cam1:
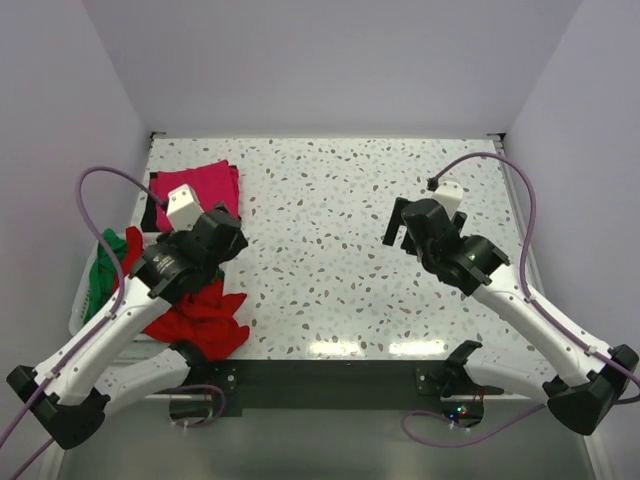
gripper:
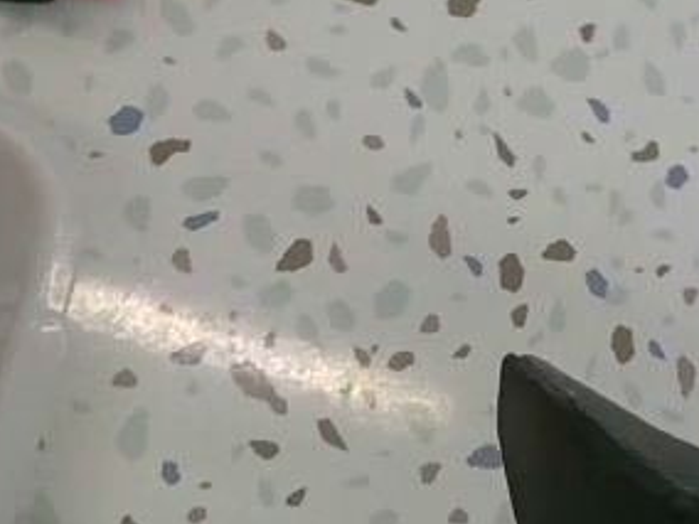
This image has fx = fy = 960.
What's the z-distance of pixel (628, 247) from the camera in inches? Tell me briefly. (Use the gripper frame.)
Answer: Depth: 19.8 in.
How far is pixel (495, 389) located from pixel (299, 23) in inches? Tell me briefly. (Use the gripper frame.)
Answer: Somewhere around 7.7 in.
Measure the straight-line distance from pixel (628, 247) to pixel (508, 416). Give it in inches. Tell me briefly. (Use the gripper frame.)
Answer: About 14.8 in.
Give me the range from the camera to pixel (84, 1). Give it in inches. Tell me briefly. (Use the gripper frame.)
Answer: Looks like 16.0 in.
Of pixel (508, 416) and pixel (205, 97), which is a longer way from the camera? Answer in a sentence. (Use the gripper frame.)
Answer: The more distant is pixel (205, 97).
